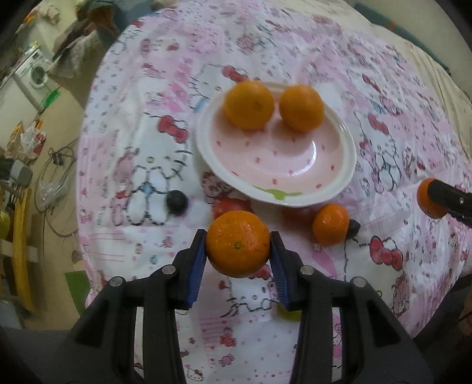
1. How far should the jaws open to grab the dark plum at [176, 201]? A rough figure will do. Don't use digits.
twenty-two millimetres
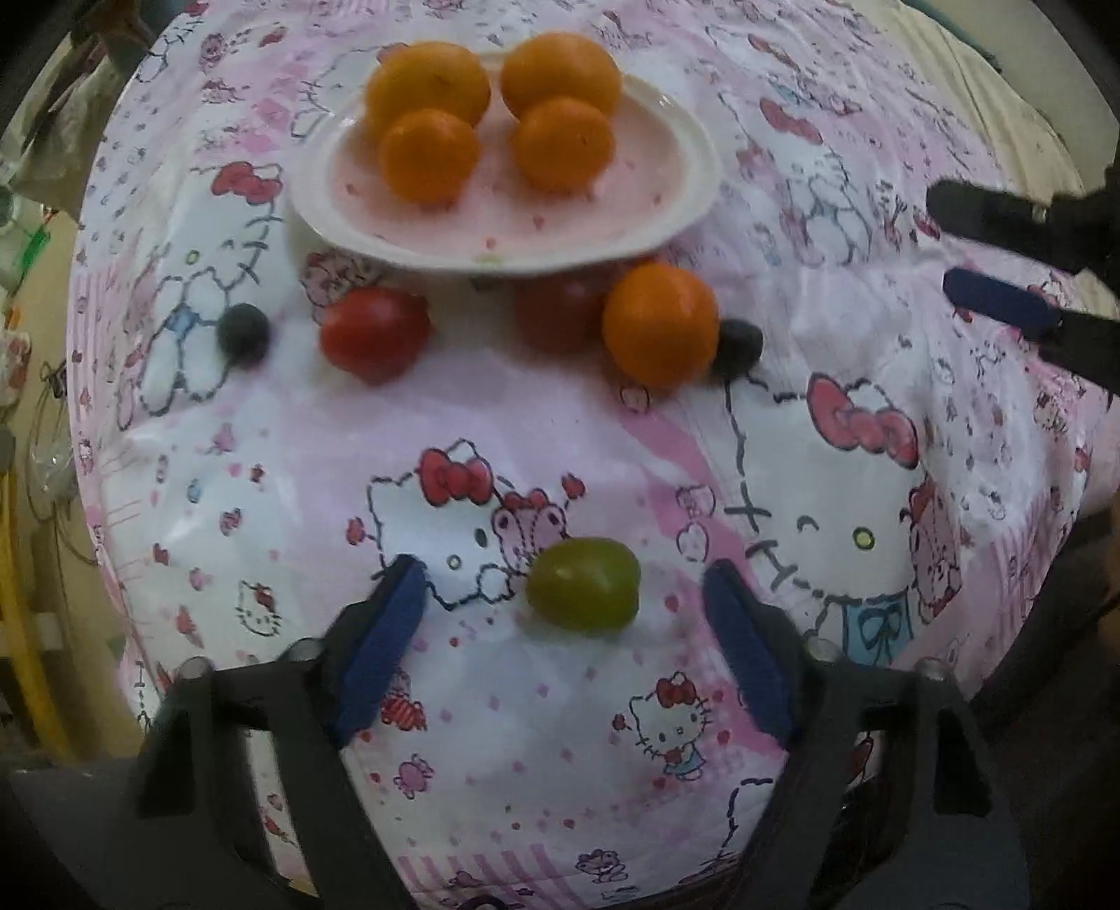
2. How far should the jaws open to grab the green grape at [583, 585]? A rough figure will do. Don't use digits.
thirty-two millimetres
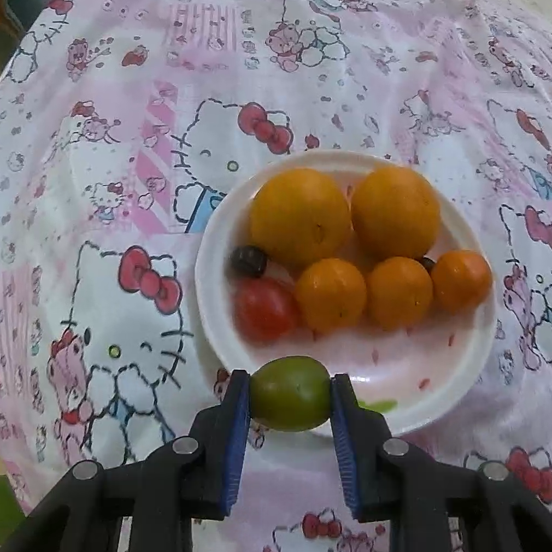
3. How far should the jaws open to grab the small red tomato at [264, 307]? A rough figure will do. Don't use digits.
thirty-six millimetres
